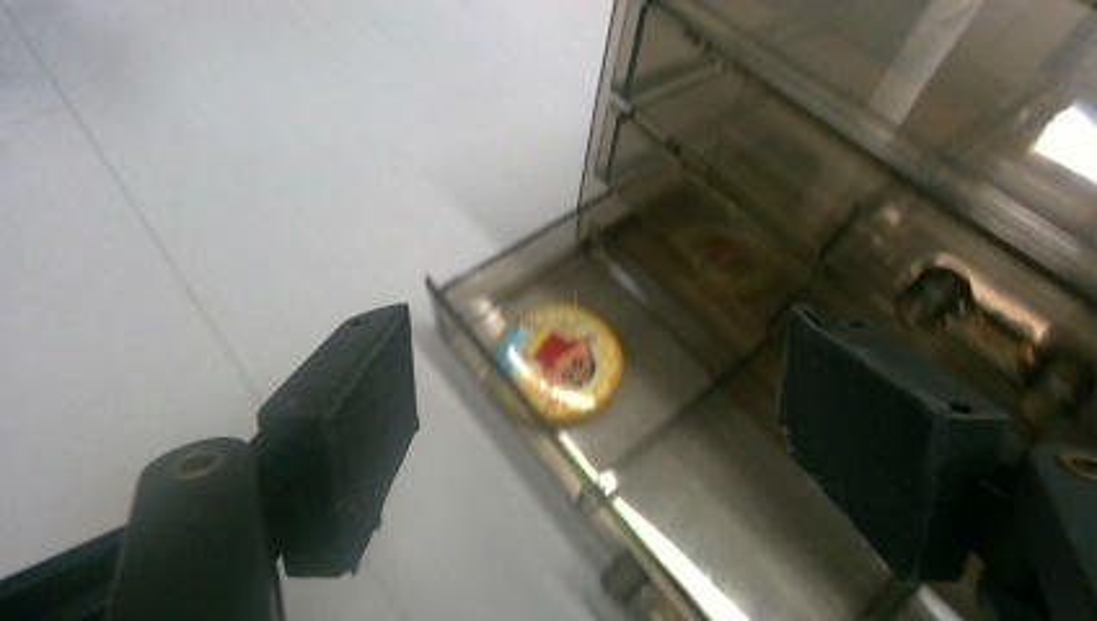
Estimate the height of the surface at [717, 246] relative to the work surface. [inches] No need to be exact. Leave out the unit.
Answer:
2
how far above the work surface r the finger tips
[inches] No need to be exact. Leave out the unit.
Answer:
3
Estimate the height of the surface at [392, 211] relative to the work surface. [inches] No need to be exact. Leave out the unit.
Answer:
0
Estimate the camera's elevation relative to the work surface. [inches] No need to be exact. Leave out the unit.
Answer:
7
